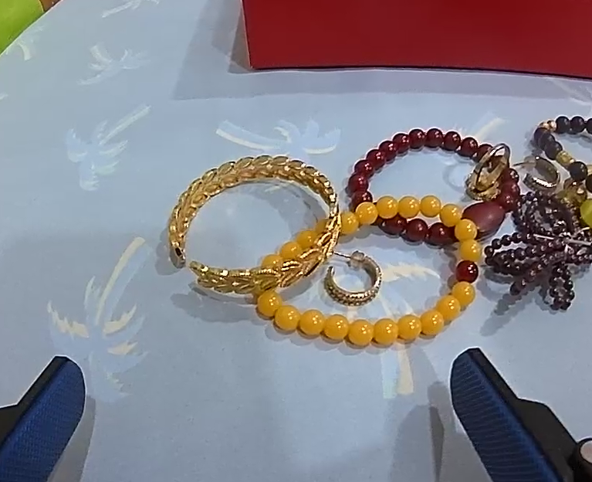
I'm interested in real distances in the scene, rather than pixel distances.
distance from point <150, 5> to point <86, 290> is roughly nine inches
The Euclidean distance from point <1, 385> to point <522, 126> measures nine inches.
Between point <346, 478> and point <78, 328>, the distance is four inches.
Point <346, 478> sits four inches from the camera.
The depth of point <150, 5> exceeds that of point <78, 328> by six inches.
Point <187, 368> has a depth from the camera of five inches.
Relative to the camera, point <86, 290> sits at a depth of six inches.
